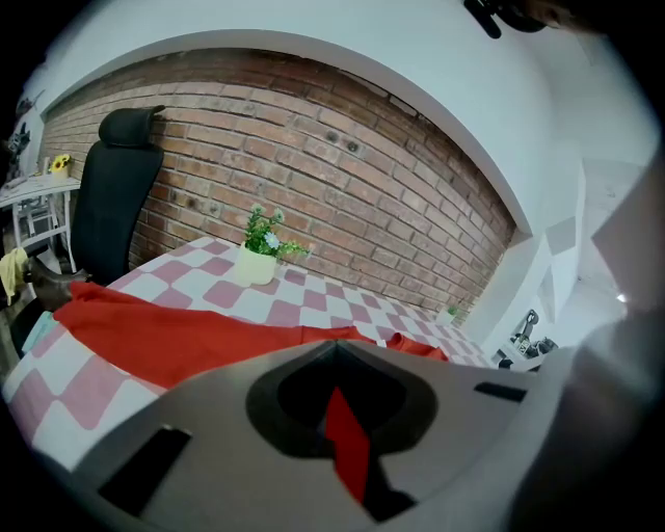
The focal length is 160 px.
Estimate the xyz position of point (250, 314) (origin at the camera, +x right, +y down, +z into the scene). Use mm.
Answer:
(-152, 93, 270)

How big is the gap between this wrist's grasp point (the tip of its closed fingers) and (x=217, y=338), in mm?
186

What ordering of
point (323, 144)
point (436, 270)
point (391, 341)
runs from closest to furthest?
point (391, 341) → point (323, 144) → point (436, 270)

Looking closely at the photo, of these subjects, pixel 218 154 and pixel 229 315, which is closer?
pixel 229 315

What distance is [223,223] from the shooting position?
1.519 ft

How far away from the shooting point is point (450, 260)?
62.5 centimetres

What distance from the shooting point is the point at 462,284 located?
0.69 meters

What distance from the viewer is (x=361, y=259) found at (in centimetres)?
57.0

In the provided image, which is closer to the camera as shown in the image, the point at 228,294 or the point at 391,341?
the point at 228,294

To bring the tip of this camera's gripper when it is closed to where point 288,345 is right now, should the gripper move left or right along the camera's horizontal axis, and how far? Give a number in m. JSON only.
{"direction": "left", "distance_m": 0.077}

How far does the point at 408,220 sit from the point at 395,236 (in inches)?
3.08

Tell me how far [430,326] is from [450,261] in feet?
1.05

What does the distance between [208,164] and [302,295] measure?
1.720ft

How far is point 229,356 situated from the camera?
0.558 feet

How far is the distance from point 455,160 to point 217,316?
0.87 m

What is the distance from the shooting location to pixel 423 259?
60.4 cm

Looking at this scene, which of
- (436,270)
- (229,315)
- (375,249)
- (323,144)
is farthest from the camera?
(436,270)

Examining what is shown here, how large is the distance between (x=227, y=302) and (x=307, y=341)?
169 mm

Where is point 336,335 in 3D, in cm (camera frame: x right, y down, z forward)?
(0.8, 14.0, 29.8)

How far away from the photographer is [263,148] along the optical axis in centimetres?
39.5

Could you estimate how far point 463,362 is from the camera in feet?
1.25

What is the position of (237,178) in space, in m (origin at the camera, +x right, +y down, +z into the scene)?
(-0.299, -0.276, 0.417)

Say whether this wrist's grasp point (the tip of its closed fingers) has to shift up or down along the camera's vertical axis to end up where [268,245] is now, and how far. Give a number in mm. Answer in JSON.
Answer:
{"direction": "up", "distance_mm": 94}

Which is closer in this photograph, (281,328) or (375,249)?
(281,328)

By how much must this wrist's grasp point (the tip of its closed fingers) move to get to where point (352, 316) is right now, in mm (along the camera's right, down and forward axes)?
(48, 85, 300)

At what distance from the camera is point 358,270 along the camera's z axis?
0.59 m

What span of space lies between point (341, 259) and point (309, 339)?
13.84 inches
